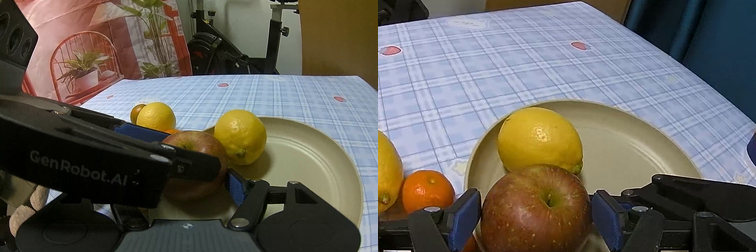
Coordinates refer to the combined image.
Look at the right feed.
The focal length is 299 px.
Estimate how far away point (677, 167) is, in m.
0.242
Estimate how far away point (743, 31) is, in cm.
38.6
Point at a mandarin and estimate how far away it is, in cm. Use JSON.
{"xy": [426, 190], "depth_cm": 17.1}
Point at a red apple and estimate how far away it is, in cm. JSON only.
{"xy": [535, 216], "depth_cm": 12.7}
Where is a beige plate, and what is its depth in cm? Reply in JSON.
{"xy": [636, 142], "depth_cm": 26.3}
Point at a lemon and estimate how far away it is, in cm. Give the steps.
Location: (541, 139)
Edges: (497, 137), (581, 142)
Span in the image = √((581 − 497)² + (142 − 137)²) = 84 px
True span ≈ 5.7 cm
Depth = focal length × true span / span in the image = 299 × 5.7 / 84 = 20.3 cm
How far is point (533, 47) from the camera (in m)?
0.387
